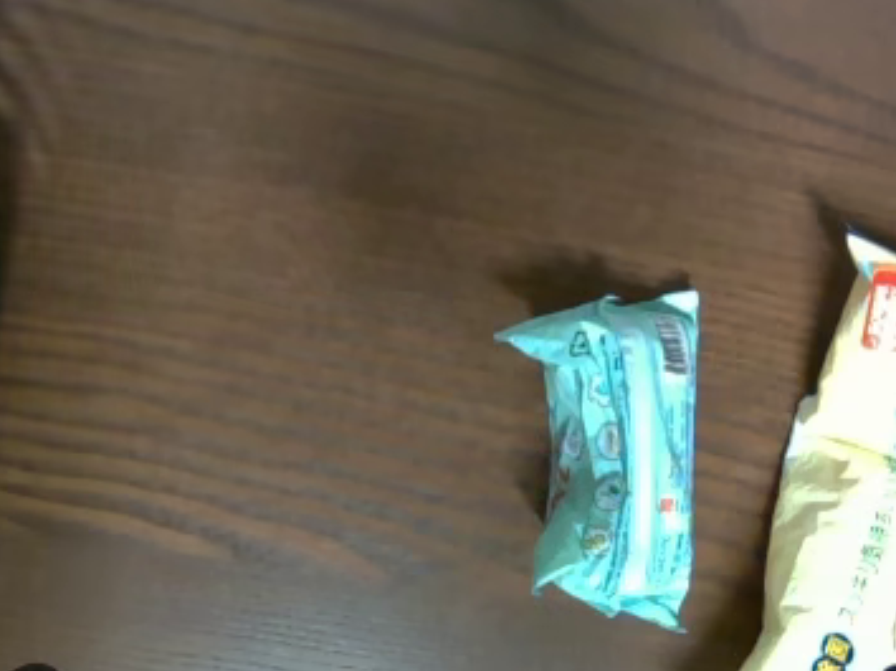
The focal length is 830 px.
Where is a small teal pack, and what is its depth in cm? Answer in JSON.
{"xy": [613, 348], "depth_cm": 28.1}
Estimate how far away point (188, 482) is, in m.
0.312
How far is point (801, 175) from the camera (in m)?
0.333
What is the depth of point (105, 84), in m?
0.319
